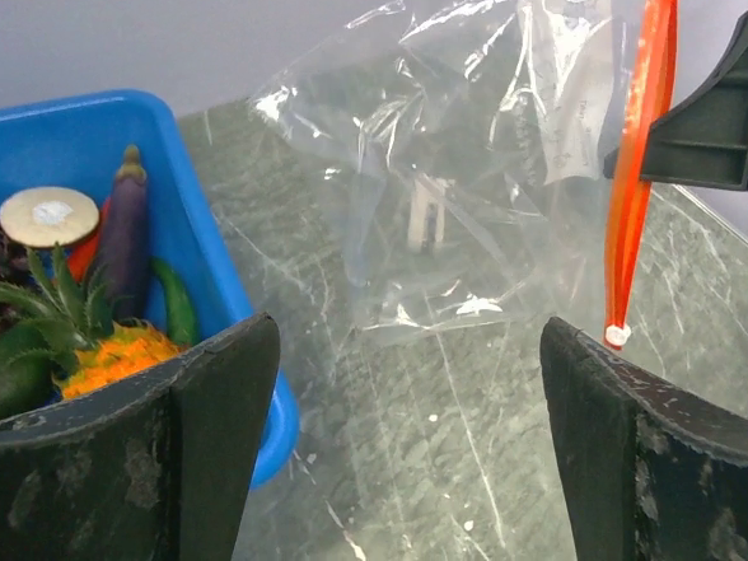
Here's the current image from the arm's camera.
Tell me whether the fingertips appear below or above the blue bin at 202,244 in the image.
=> below
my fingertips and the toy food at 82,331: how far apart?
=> around 358 mm
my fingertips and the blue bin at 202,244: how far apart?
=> around 323 mm
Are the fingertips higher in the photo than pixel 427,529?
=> yes
